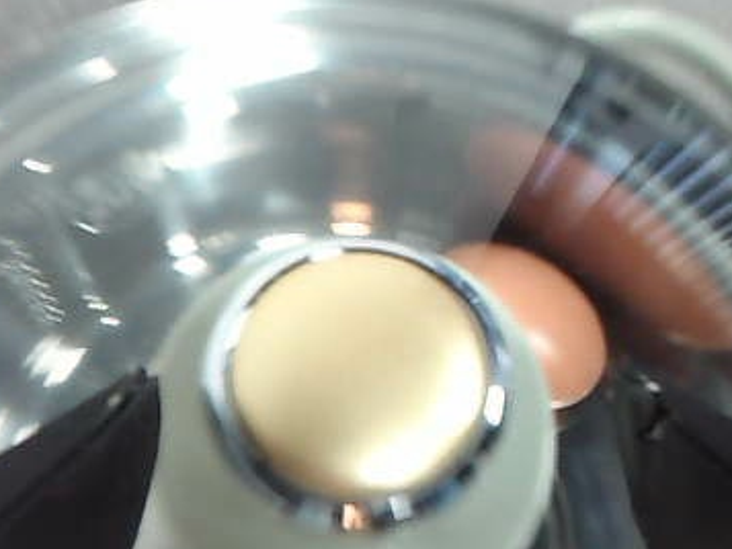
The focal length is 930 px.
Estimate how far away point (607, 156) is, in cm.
24.6
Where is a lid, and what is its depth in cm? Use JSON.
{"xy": [27, 246], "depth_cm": 23.2}
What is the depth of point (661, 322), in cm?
24.8
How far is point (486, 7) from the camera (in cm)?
25.0
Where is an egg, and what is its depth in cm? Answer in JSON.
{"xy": [546, 304], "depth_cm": 26.7}
